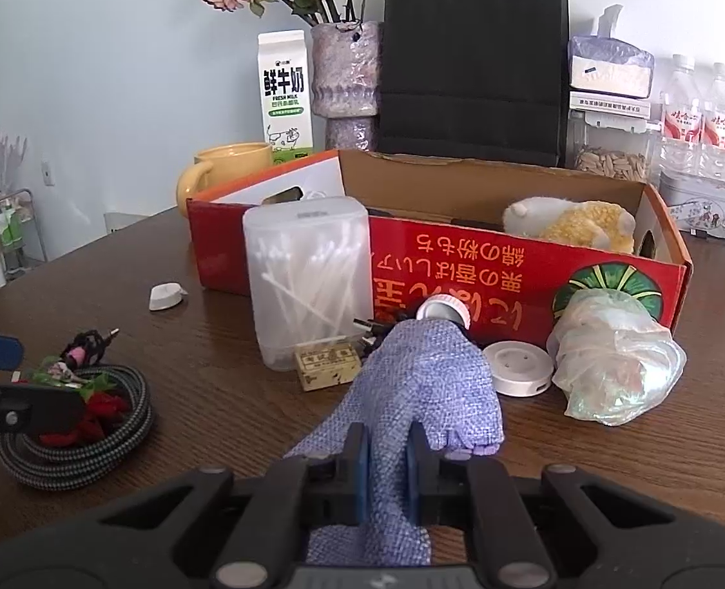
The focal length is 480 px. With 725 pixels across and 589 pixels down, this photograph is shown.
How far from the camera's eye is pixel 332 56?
0.63 metres

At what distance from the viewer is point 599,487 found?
7.4 centimetres

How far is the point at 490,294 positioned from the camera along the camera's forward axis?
0.25 metres

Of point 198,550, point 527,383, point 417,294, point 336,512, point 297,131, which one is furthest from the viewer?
point 297,131

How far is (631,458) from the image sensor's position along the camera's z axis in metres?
0.18

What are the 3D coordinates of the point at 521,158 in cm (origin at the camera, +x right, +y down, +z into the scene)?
(20.1, -17.7, 57.4)

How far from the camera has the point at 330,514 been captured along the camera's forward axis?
0.09 metres

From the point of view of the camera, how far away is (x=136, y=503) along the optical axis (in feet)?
0.23

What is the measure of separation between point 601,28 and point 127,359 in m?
0.63

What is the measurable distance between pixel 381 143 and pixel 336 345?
48.3 cm

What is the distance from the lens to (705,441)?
18.1cm

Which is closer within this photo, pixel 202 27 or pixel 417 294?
pixel 417 294

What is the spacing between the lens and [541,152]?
0.56 metres

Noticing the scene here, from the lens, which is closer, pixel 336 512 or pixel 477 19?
pixel 336 512

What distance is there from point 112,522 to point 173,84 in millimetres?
1109

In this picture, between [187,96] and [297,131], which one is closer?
[297,131]

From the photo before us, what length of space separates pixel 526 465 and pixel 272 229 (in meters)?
0.16

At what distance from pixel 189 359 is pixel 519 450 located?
189mm

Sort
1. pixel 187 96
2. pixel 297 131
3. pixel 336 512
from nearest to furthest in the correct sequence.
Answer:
pixel 336 512 < pixel 297 131 < pixel 187 96

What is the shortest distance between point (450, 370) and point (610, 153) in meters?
0.50

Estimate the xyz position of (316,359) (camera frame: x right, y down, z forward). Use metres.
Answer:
(-0.023, 0.033, 0.243)

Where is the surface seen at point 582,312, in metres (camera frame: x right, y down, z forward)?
(0.098, 0.007, 0.198)

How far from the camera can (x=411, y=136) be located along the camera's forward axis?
643 millimetres
